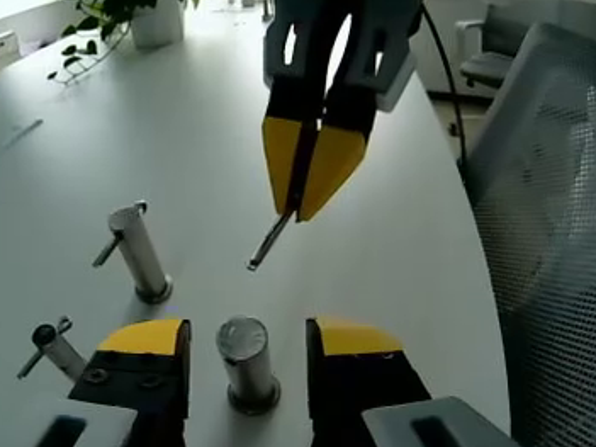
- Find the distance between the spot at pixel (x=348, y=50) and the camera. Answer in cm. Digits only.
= 16.1
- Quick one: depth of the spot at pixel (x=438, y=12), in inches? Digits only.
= 74.0
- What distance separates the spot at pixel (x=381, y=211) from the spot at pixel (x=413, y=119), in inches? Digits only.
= 7.0
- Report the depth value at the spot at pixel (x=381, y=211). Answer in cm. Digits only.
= 28.0
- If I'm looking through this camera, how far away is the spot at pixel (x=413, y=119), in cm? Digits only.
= 39.9
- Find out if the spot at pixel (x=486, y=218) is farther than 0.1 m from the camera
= yes
